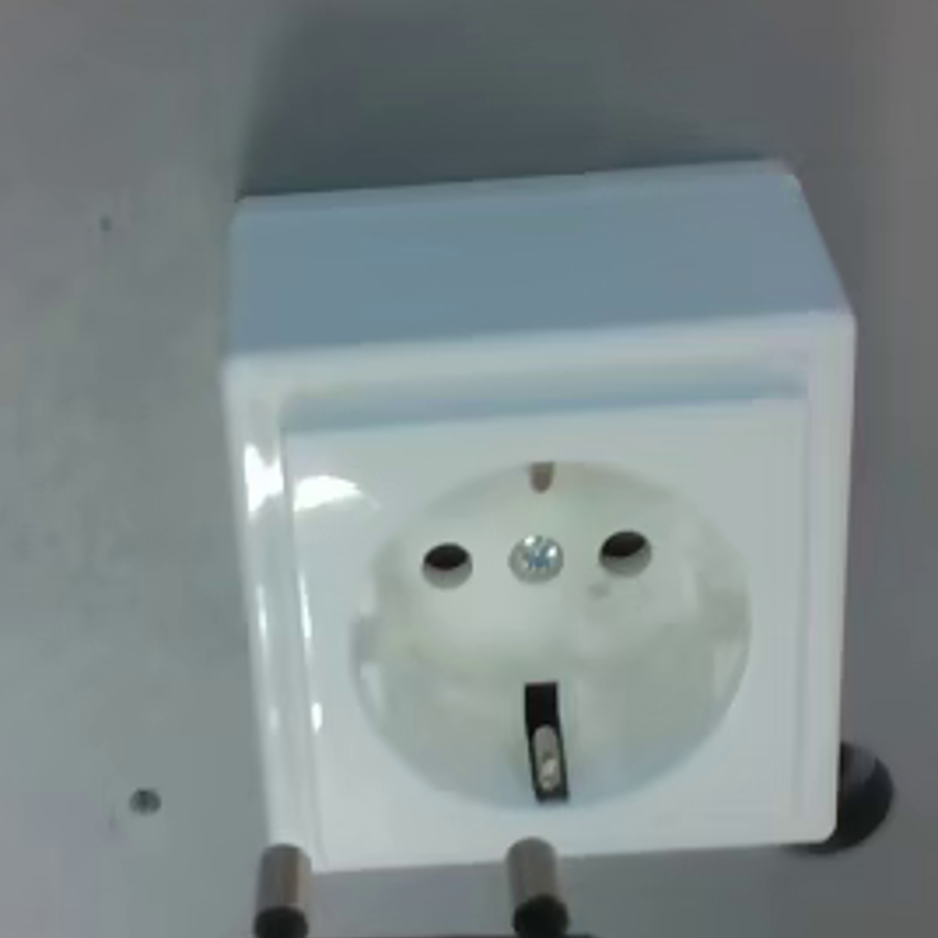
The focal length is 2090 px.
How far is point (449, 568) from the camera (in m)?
0.23
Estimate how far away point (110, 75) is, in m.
0.23
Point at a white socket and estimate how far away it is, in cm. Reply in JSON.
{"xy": [544, 411], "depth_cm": 20.6}
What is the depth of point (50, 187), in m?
0.24
